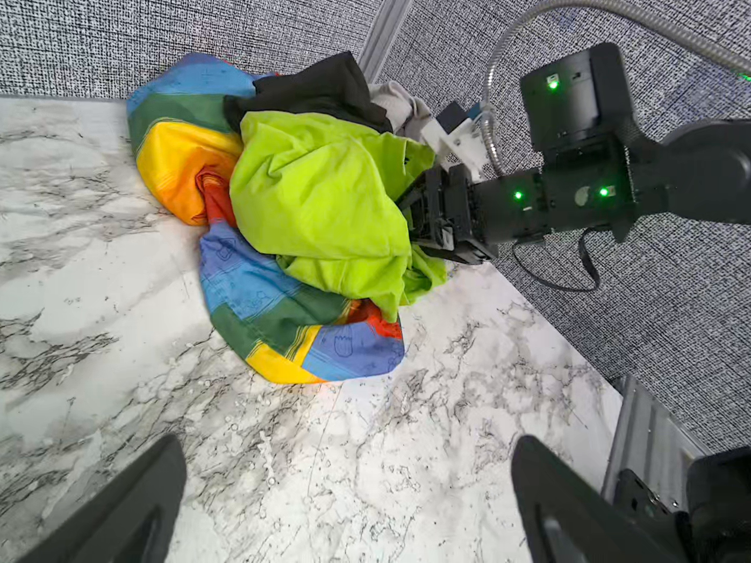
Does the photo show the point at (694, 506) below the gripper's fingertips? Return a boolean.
True

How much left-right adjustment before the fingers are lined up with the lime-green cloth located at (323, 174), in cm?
1.8 to the left

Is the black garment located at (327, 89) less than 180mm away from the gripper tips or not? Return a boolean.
False

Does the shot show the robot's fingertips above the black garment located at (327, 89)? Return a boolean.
False

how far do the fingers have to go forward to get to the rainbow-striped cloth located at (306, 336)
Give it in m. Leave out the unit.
0.206

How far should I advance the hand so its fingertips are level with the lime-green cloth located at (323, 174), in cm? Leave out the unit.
26.5

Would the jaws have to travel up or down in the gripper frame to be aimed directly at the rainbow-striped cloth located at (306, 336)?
down

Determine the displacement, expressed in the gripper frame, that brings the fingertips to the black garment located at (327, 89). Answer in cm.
1.7 to the left / 5.5 up / 38.8 forward

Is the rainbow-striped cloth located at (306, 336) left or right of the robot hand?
left

